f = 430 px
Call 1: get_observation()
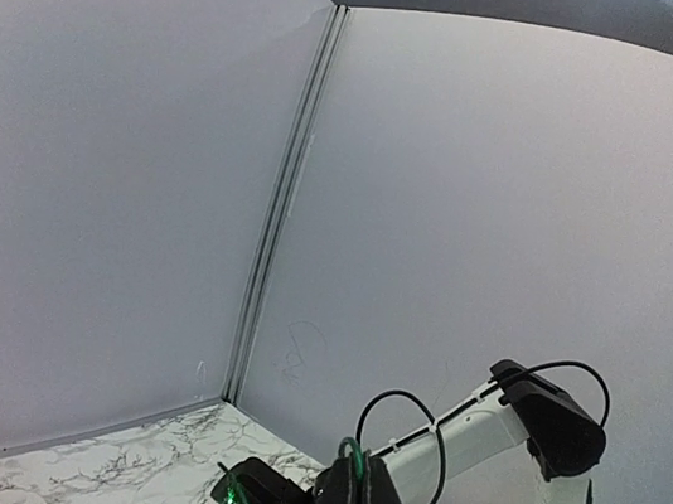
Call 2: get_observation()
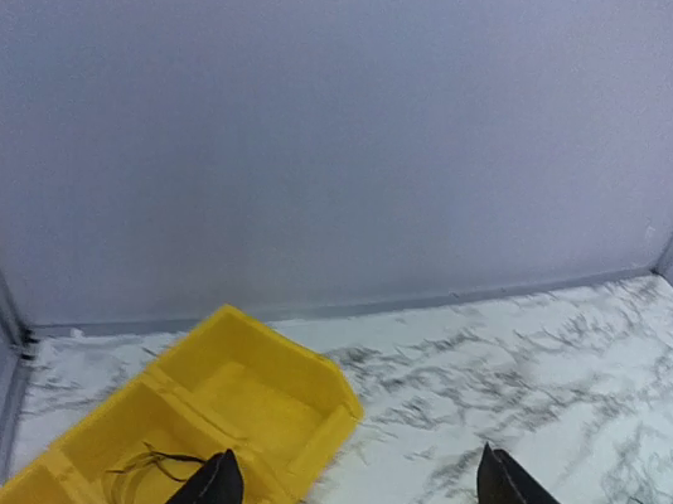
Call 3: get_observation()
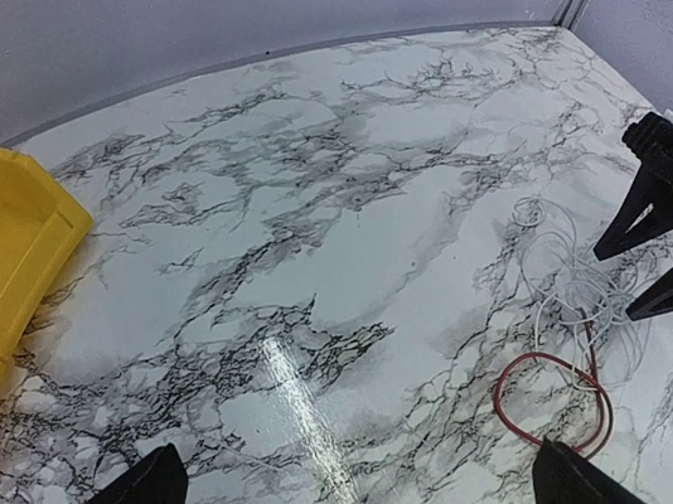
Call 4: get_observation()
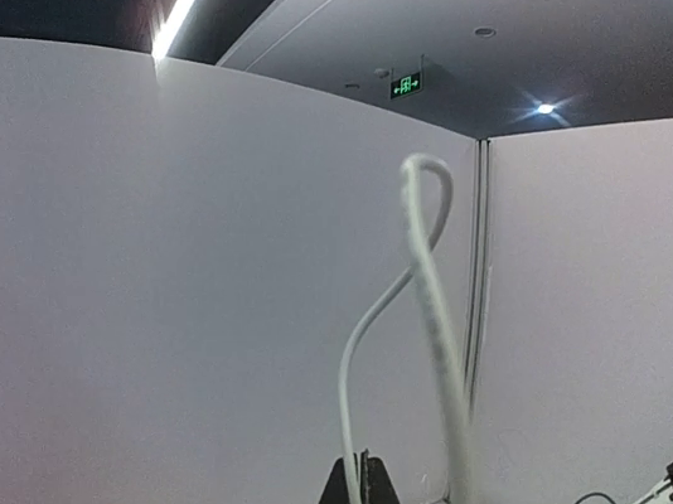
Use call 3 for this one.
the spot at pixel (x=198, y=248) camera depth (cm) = 30
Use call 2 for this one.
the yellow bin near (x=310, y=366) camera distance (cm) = 40
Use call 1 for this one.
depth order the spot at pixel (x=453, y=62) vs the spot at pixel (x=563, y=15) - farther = spot at pixel (x=563, y=15)
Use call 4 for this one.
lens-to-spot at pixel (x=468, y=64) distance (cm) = 260
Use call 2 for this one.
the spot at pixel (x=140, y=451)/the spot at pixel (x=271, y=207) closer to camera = spot at pixel (x=140, y=451)
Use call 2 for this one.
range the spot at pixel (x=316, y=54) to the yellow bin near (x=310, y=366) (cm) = 30
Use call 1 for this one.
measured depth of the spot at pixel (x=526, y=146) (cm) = 66
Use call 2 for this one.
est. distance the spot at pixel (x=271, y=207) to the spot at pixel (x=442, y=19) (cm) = 28
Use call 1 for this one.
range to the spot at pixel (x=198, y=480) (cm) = 62
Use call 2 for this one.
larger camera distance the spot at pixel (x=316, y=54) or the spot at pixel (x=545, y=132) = spot at pixel (x=545, y=132)
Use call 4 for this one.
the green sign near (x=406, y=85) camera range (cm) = 298
